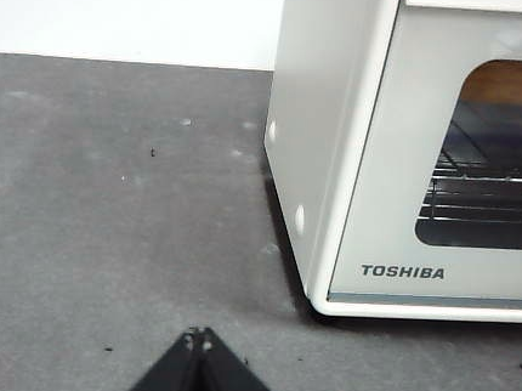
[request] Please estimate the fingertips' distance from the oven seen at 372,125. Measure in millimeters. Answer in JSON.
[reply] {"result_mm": 145}
